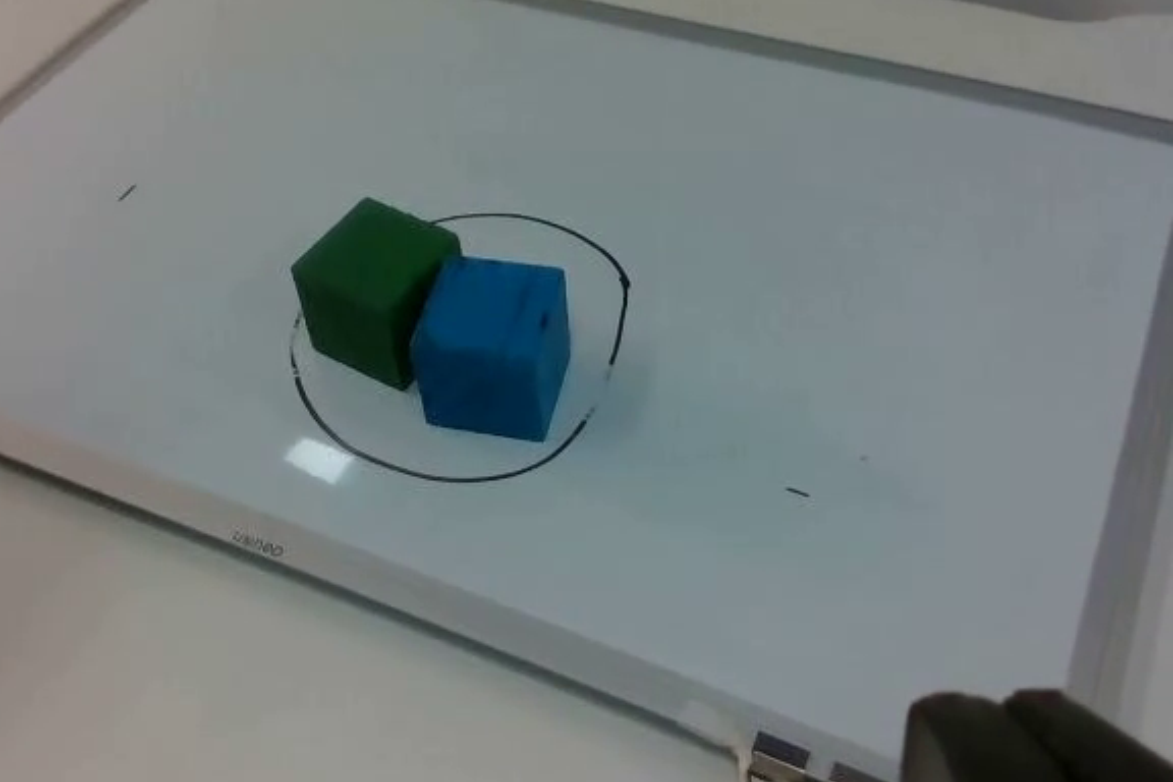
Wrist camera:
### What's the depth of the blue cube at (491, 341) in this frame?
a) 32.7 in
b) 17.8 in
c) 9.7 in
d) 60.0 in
b) 17.8 in

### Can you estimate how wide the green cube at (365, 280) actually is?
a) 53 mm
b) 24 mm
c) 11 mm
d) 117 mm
a) 53 mm

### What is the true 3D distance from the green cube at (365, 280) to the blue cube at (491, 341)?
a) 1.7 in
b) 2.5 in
b) 2.5 in

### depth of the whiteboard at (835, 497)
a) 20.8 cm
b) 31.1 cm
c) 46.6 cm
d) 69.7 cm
c) 46.6 cm

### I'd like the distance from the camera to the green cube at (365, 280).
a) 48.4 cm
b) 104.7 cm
a) 48.4 cm

